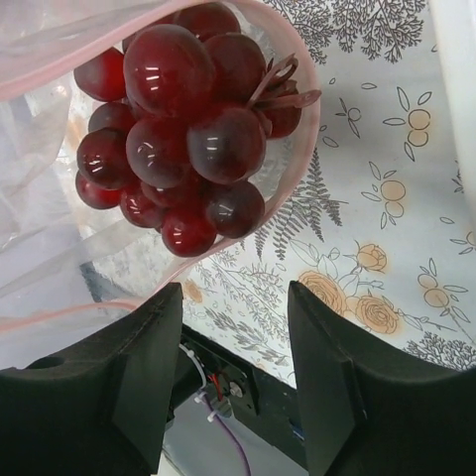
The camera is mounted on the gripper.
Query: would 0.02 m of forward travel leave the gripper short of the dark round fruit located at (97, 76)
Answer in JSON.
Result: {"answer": true}
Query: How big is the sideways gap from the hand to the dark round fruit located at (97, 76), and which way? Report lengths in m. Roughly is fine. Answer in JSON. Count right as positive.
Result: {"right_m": -0.04}
